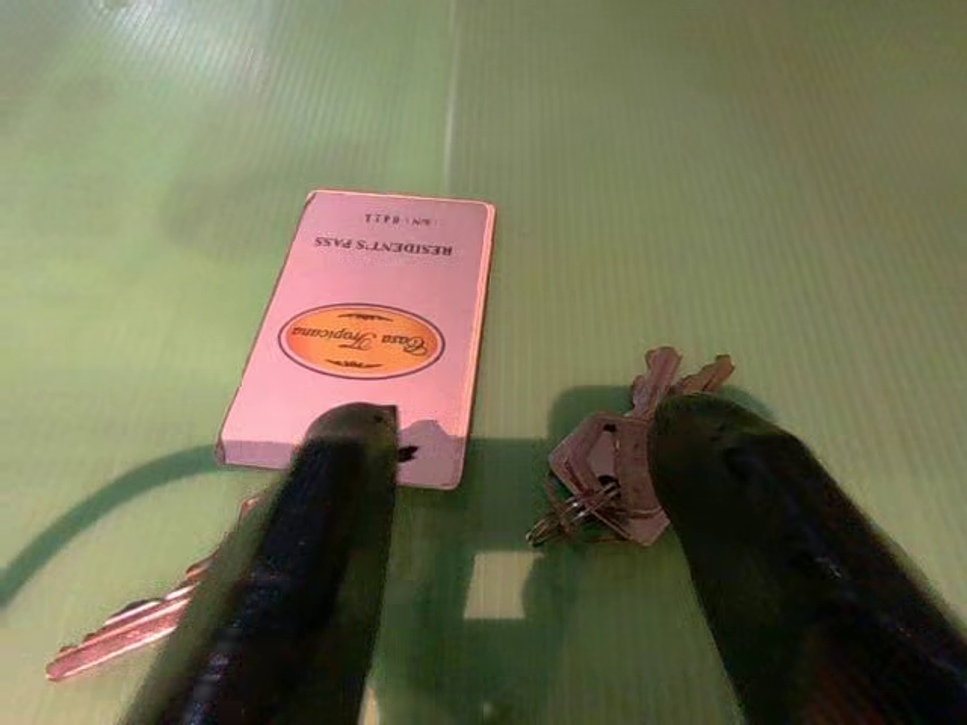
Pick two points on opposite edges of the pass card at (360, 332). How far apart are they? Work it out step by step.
Physical size ≈ 5.6 cm
Edge pixels: (263, 321), (479, 347)
Size in pixels = √((479 − 263)² + (347 − 321)²) = 218 px
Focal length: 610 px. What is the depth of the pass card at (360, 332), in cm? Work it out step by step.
Depth = focal length × physical size / size in pixels = 610 × 5.6 / 218 = 15.7 cm
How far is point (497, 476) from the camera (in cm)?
13.7
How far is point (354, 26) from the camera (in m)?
0.22
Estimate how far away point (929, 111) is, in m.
0.20
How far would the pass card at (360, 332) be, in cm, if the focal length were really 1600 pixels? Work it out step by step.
Depth = focal length × physical size / size in pixels = 1600 × 5.6 / 218 = 41.1 cm
